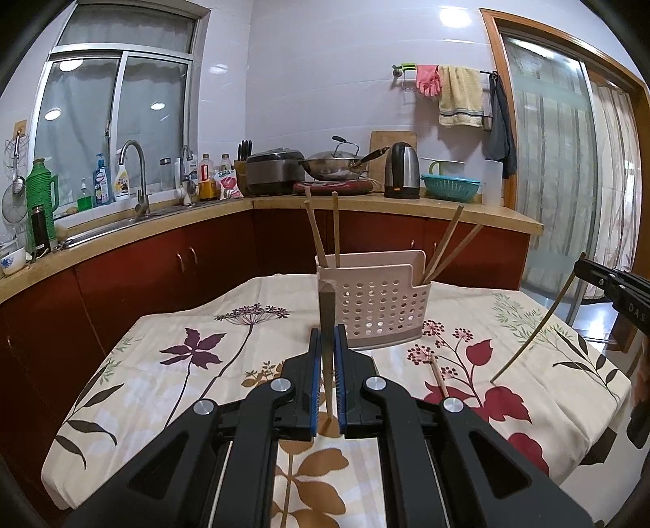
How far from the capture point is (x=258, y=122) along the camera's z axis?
4.975ft

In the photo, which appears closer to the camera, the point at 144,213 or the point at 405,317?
the point at 405,317

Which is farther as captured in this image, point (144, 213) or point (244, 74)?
point (244, 74)

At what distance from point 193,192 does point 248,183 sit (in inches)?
13.11

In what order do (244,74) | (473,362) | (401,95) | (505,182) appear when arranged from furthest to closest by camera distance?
(244,74) > (401,95) > (505,182) > (473,362)

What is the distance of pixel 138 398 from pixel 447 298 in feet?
2.20

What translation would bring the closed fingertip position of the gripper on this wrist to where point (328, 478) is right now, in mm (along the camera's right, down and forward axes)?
(2, 178, 63)

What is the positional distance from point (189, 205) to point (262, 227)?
413 mm

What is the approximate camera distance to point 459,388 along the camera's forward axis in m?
0.30

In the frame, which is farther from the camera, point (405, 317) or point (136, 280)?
point (136, 280)

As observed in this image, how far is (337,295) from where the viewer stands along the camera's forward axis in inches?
14.31

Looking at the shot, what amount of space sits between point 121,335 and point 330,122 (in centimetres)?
150.0

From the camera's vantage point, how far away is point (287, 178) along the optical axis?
1.15m

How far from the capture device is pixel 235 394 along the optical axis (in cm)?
30.4

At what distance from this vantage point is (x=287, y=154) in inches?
44.59

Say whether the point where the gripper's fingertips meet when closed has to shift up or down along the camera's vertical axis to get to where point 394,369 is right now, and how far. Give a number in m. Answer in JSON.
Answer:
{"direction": "down", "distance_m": 0.113}

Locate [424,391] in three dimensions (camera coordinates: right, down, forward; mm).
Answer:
(137, 167, 304)

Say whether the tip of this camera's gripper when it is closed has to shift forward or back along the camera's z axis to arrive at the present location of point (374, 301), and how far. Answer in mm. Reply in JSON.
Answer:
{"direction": "forward", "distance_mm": 241}

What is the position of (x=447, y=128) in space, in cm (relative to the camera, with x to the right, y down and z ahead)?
(64.3, -77.3, 104.9)

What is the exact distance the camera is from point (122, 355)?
34.0 centimetres

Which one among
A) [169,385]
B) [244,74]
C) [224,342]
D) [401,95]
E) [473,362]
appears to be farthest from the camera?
[244,74]

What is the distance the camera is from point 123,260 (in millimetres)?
553

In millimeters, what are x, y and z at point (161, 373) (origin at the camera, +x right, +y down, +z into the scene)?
(-272, 165, 320)

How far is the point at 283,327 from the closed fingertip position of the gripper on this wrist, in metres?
0.35

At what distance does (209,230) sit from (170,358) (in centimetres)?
61.4

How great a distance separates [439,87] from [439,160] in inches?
16.94

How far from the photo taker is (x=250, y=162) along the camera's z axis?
112.2 cm
